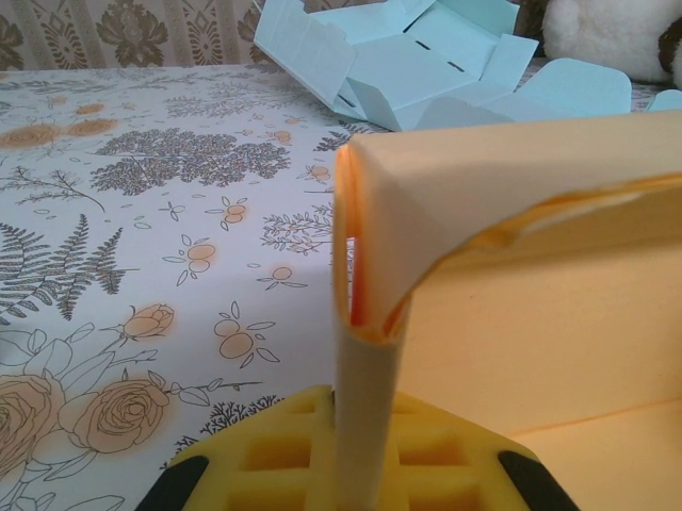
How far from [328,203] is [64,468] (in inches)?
6.38

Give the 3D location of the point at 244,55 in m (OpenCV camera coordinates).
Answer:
(-0.111, -0.221, 0.456)

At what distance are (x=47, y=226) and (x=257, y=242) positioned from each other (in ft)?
0.366

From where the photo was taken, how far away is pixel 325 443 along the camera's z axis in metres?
0.065

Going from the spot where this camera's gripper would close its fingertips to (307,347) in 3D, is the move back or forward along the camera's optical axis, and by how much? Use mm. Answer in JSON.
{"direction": "forward", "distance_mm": 65}

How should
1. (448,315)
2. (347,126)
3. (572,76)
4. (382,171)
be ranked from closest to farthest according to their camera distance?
(382,171) → (448,315) → (347,126) → (572,76)

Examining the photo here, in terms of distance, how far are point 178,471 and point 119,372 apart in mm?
106

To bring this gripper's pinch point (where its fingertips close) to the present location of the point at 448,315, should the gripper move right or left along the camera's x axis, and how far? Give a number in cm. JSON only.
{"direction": "right", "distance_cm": 2.1}

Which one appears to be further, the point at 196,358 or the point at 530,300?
the point at 196,358

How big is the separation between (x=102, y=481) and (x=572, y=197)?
14.2cm

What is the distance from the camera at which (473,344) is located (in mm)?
98

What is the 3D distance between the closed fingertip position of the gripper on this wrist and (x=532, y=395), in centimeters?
5.3

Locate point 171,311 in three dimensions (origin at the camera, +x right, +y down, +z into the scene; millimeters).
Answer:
(-72, 23, 171)

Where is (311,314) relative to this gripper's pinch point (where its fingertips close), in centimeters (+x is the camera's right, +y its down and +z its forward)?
(-1.5, -1.0, 7.8)

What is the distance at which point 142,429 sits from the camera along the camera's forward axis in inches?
5.25

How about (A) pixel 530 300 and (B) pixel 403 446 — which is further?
(A) pixel 530 300

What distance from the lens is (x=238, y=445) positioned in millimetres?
67

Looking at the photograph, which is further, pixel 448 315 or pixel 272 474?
pixel 448 315

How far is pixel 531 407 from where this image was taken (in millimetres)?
115

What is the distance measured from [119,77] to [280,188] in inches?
10.35

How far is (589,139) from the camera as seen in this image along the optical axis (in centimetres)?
6.2

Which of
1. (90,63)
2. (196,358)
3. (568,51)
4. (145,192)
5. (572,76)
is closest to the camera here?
(196,358)

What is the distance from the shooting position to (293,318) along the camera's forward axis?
0.556ft

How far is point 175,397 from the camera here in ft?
0.466

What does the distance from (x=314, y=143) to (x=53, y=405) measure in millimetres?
213

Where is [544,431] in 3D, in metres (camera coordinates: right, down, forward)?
(0.059, 0.052, 0.122)

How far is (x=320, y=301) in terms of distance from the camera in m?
0.177
